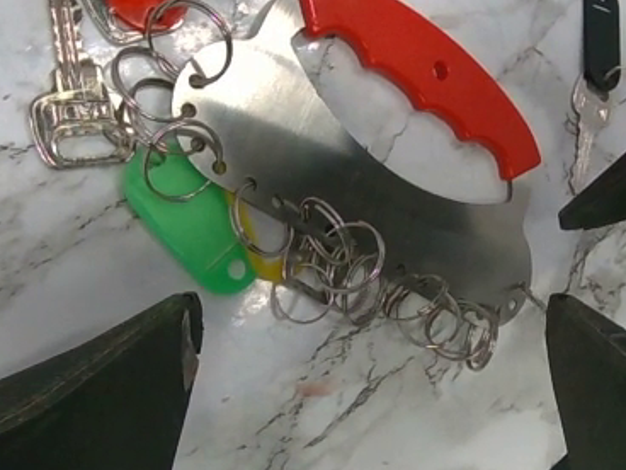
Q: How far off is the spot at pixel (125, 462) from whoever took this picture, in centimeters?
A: It's about 11.5 centimeters away.
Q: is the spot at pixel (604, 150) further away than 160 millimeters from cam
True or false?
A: True
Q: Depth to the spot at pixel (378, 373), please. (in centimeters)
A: 22.5 centimeters, roughly.
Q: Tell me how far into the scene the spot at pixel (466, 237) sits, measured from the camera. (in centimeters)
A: Roughly 23.9 centimeters.
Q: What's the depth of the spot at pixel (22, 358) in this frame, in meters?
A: I'd say 0.175 meters.
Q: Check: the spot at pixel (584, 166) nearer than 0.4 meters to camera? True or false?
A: True
